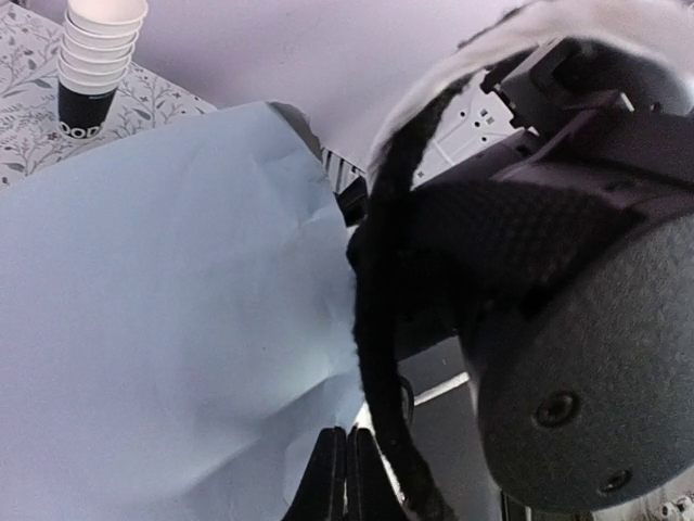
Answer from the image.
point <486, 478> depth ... 53.0 centimeters
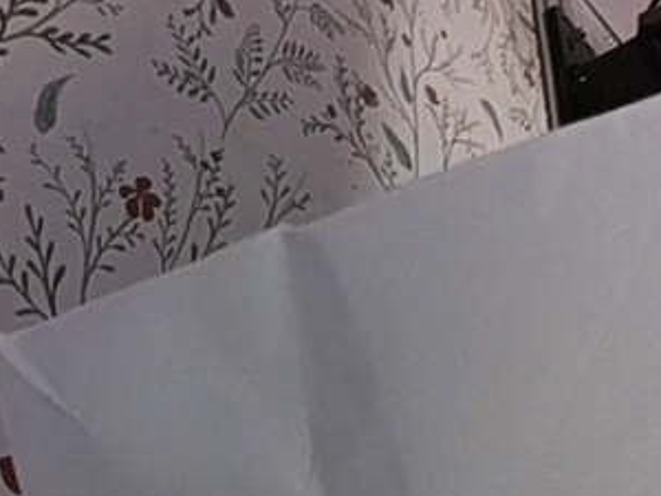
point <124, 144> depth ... 21.9 centimeters
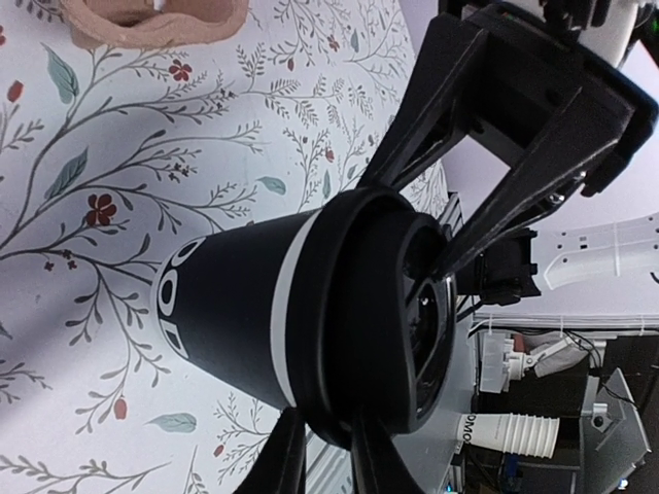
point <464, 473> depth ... 64.4 centimeters
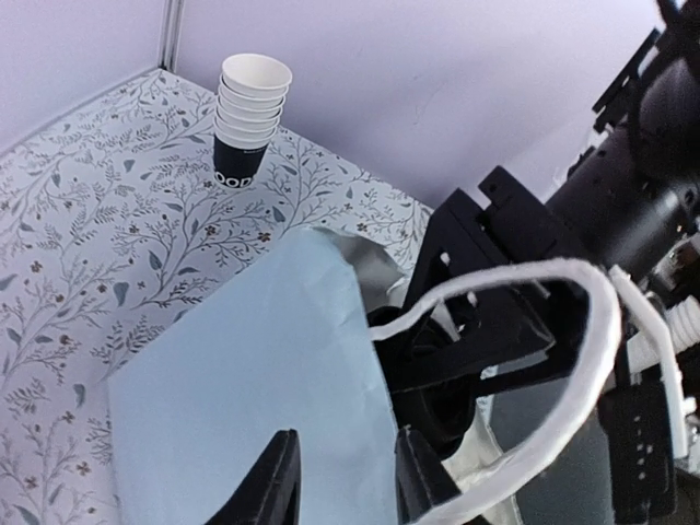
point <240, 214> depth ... 51.8 centimeters
